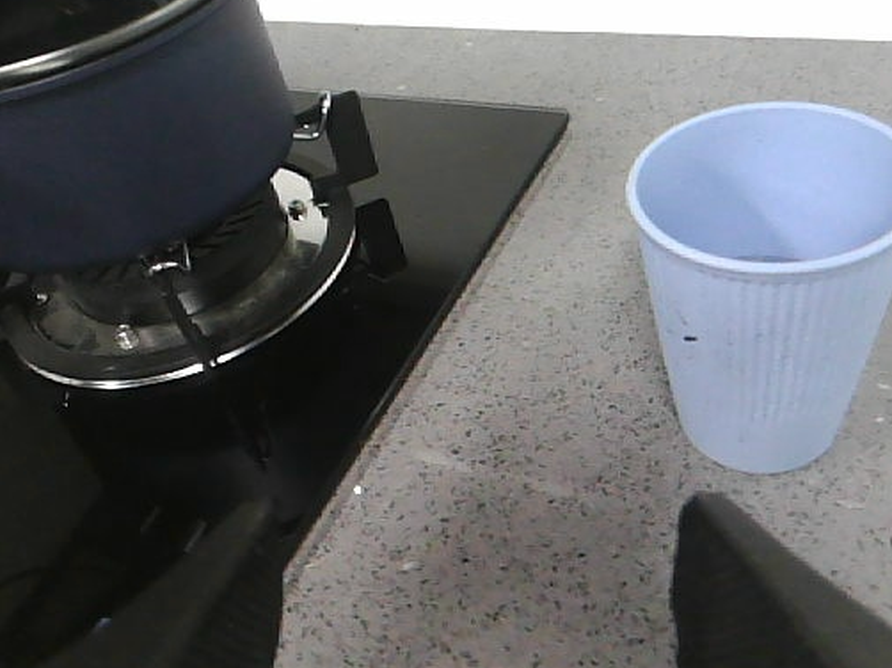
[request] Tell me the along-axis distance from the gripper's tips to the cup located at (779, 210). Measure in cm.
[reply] 19 cm
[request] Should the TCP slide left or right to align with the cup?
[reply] Right
